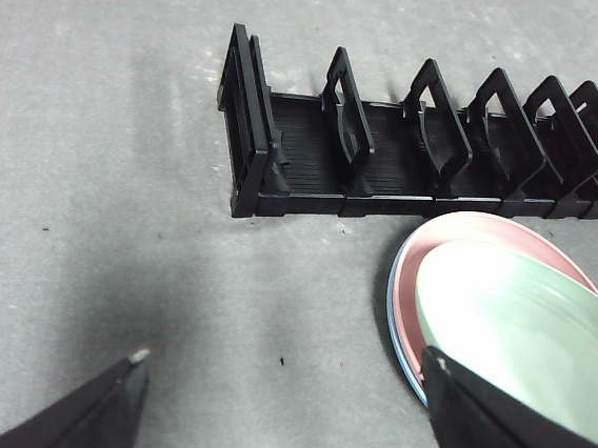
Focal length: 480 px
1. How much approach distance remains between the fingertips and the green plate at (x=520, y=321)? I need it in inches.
9.7 inches
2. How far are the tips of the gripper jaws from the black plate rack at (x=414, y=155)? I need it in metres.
0.359 metres
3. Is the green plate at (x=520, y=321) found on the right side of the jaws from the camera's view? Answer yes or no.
Yes
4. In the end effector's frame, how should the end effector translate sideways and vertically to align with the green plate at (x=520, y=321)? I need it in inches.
Right by 7.6 inches / down by 4.9 inches
